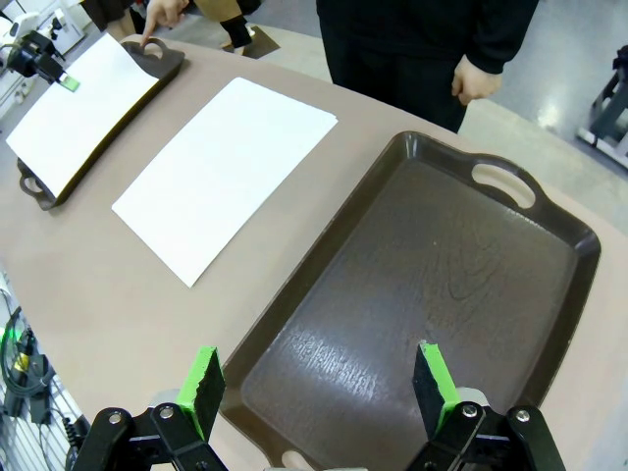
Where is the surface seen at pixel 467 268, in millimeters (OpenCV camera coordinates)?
(163, 25, 357)

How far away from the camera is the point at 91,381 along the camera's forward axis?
0.383 meters

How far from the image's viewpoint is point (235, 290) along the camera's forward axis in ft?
1.308

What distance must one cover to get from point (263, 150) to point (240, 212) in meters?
0.097

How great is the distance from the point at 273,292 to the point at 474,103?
1.661 meters

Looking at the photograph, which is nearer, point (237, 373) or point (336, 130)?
point (237, 373)

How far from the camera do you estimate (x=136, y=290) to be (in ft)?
1.382

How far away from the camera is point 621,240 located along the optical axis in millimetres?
336

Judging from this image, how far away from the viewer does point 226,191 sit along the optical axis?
17.87 inches

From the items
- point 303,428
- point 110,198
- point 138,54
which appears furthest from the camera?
point 138,54

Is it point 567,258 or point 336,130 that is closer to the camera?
point 567,258

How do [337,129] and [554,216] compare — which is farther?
[337,129]

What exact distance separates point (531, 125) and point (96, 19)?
246.3cm

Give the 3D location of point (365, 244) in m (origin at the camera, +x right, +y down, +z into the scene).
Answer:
(0.055, -0.001, 0.388)

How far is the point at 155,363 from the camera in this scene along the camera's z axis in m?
0.380

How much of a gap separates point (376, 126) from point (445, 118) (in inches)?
15.27

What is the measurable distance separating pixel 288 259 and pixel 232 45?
6.909ft

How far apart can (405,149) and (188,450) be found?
40.7 centimetres

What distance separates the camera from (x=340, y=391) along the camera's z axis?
0.331m

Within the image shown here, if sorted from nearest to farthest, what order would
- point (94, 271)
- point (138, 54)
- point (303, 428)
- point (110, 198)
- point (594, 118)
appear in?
1. point (303, 428)
2. point (94, 271)
3. point (110, 198)
4. point (138, 54)
5. point (594, 118)

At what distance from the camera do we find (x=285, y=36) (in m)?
1.973

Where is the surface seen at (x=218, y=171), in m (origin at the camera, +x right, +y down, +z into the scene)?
(-0.135, -0.103, 0.471)

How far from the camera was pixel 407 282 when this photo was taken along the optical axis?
1.193 ft
